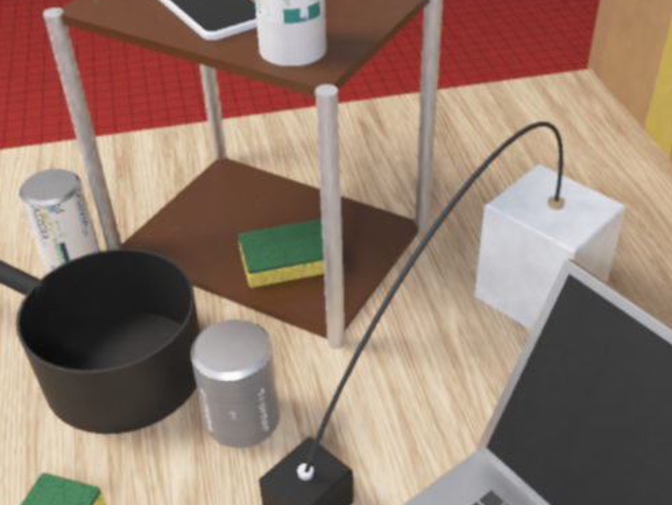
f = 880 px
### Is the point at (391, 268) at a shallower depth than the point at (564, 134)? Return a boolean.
True

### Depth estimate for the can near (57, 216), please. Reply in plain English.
The z-distance from the camera to the can near (57, 216) is 962 millimetres.

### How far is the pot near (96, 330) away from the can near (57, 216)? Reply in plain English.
The straight-line distance between the pot near (96, 330) and the can near (57, 216) is 131 millimetres.

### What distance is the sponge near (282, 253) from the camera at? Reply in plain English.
The sponge near (282, 253) has a depth from the camera of 1005 millimetres.

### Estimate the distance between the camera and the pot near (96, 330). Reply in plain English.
As far as I can tell, the pot near (96, 330) is 968 millimetres from the camera.

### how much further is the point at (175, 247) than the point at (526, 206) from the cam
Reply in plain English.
With the point at (526, 206) set to zero depth, the point at (175, 247) sits at 157 millimetres.

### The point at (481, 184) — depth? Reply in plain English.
Along the camera's viewing axis, the point at (481, 184) is 1152 millimetres out.

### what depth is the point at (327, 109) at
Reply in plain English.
From the viewpoint of this photo, the point at (327, 109) is 743 millimetres away.

